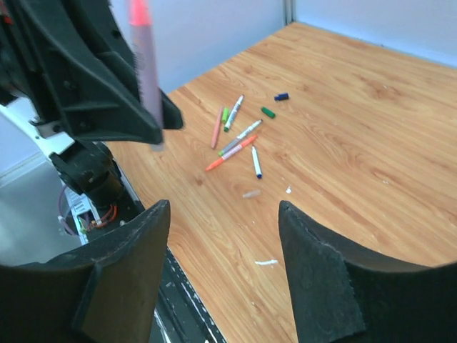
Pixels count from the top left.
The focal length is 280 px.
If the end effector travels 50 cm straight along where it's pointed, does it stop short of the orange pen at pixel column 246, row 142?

nope

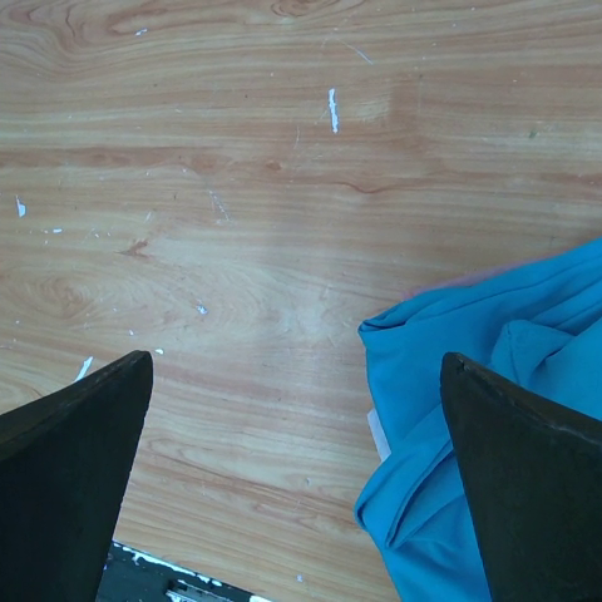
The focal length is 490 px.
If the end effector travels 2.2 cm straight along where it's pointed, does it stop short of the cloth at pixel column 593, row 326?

yep

